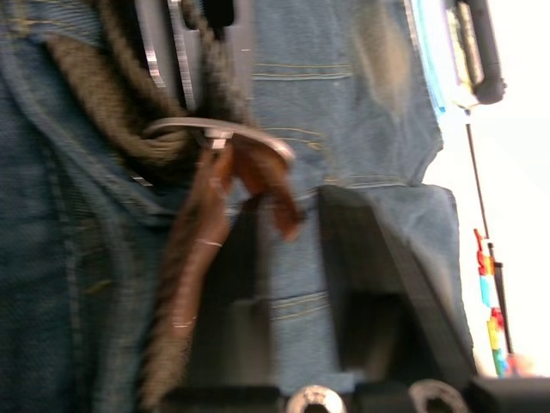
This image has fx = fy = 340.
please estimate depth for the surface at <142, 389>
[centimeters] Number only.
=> 10.4
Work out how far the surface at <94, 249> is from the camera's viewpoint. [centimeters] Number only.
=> 11.1
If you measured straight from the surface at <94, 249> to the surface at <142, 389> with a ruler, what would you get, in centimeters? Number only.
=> 4.7
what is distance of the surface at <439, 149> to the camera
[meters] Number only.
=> 0.444
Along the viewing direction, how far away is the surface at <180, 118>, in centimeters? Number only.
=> 10.4
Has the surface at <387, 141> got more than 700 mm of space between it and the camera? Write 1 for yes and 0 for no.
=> 0
